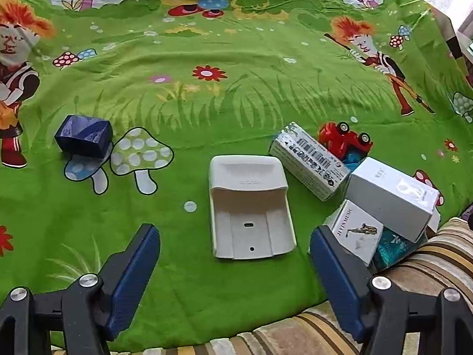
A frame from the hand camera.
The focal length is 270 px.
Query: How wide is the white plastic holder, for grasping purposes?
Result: 63 mm wide.
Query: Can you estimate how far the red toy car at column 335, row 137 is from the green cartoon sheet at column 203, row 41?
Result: Estimated: 231 mm.
